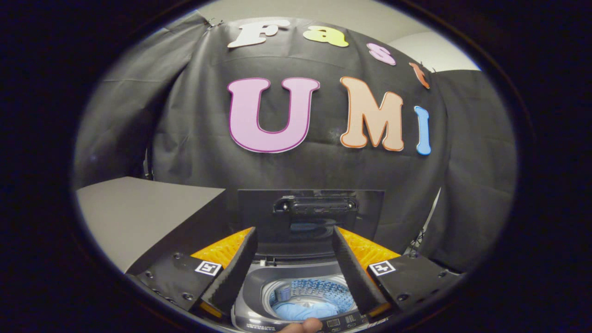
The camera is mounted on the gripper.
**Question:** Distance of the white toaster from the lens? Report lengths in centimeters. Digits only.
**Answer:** not in frame

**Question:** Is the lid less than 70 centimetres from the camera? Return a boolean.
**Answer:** true

